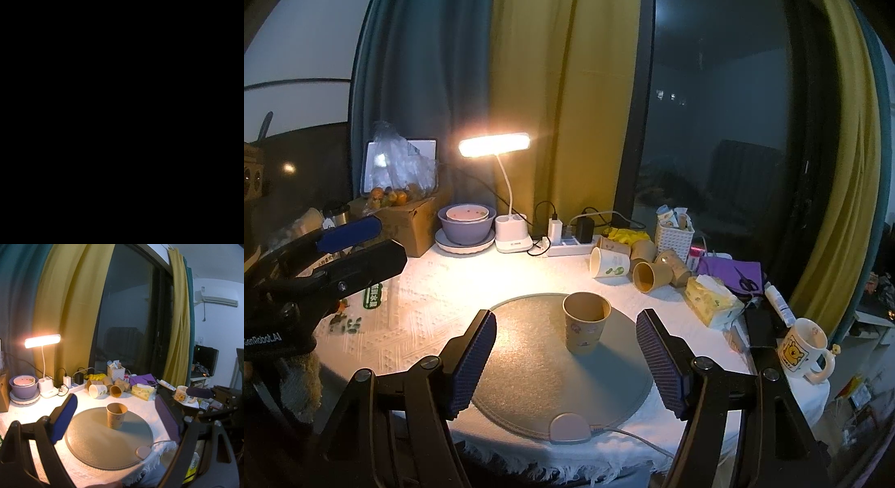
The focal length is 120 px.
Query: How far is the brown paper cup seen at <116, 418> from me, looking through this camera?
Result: 351 mm
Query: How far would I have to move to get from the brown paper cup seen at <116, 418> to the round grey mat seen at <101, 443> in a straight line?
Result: 100 mm
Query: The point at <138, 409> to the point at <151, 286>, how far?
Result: 1463 mm
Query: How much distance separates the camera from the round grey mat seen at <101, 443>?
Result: 300 mm
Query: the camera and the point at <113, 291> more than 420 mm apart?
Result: yes
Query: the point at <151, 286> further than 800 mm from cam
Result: yes
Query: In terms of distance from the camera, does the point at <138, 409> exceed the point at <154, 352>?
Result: no
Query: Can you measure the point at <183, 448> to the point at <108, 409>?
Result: 362 mm
